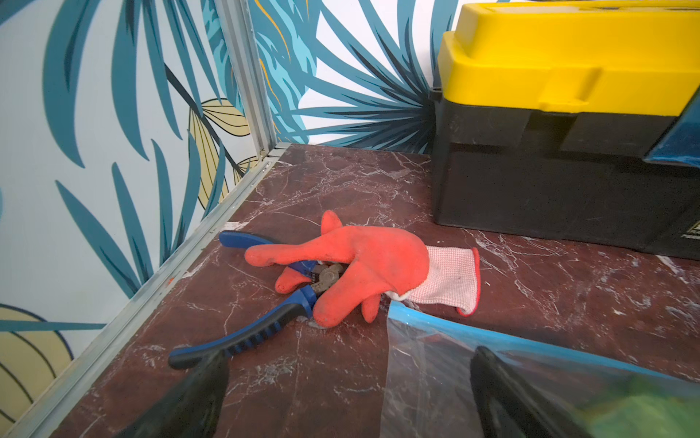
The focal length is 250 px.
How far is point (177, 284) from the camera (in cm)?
23.5
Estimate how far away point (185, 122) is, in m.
0.326
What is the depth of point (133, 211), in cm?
27.4
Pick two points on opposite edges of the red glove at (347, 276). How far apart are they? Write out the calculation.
Actual size ≈ 11.0 cm
Endpoints: (321, 222), (369, 322)
Size in pixels = sqrt((369 - 321)^2 + (322 - 222)^2) = 111 px
